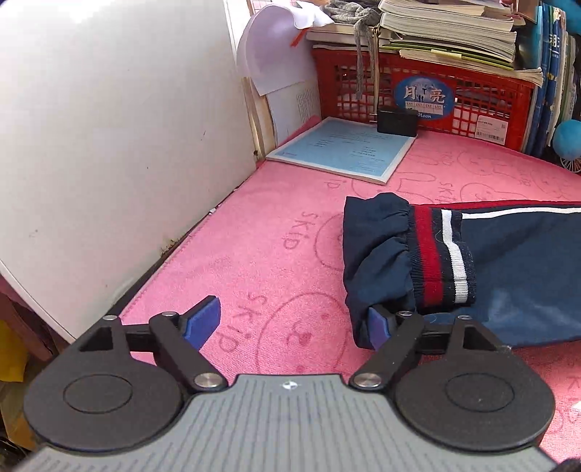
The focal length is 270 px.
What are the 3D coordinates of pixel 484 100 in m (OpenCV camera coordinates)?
(0.312, -0.216, 0.311)

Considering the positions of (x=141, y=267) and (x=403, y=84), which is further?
(x=403, y=84)

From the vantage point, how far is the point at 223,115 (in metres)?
0.28

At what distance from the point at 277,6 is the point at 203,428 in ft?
1.16

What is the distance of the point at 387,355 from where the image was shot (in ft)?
0.23

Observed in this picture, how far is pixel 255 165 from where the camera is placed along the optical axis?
0.35 metres

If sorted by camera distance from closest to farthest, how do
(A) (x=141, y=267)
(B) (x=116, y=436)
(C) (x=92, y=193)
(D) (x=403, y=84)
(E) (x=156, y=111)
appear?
(B) (x=116, y=436) → (C) (x=92, y=193) → (E) (x=156, y=111) → (A) (x=141, y=267) → (D) (x=403, y=84)

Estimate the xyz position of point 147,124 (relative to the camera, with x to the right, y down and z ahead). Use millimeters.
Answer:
(-123, -96, 198)

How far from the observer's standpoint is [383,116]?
387 millimetres

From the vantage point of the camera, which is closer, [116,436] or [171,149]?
[116,436]

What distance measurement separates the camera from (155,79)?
0.616ft

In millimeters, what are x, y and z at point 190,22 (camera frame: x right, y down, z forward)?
(-97, -208, 191)

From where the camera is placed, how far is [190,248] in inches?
9.62

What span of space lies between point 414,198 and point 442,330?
0.681 feet

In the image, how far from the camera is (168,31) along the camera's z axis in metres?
0.18

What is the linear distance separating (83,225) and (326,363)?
7.99 inches

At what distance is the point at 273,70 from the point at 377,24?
183 millimetres

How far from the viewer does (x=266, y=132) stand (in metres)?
0.36

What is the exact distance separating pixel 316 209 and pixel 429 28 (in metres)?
0.32

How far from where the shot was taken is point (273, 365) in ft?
0.51

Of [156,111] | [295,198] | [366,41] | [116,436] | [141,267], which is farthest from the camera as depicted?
[366,41]

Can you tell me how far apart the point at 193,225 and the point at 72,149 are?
0.16 meters

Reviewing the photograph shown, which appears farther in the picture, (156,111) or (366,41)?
(366,41)
